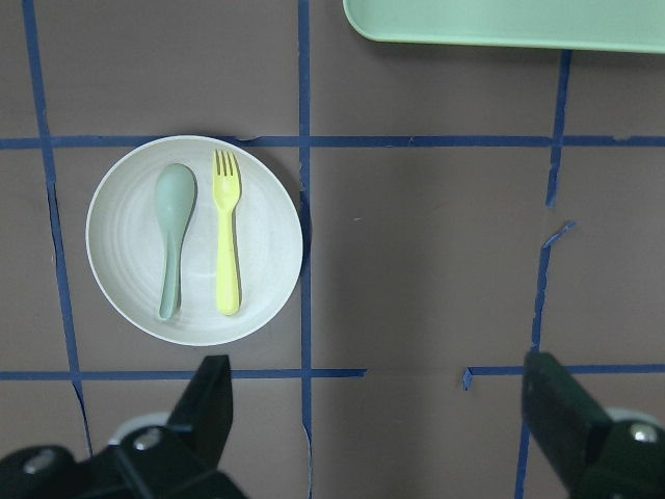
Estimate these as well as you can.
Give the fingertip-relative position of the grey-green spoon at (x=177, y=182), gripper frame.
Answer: Left 17 centimeters, up 4 centimeters and forward 30 centimeters
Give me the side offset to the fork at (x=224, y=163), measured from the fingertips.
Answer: Left 12 centimeters
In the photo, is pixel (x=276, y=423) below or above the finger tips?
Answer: Below
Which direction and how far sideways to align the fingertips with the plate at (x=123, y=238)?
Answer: Left 23 centimeters
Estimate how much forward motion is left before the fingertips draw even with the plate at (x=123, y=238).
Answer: 30 centimeters
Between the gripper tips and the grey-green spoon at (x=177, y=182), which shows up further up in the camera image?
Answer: The grey-green spoon at (x=177, y=182)
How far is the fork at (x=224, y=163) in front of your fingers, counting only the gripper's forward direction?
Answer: 30 centimeters
